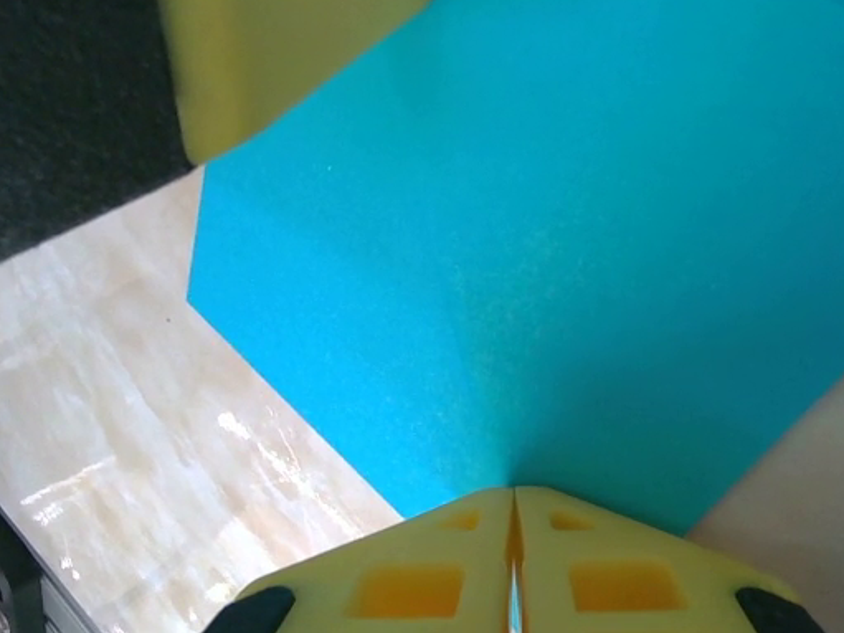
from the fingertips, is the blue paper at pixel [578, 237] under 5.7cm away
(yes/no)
Yes
